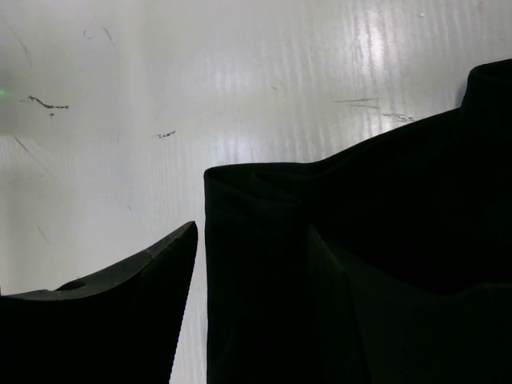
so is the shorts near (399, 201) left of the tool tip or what No
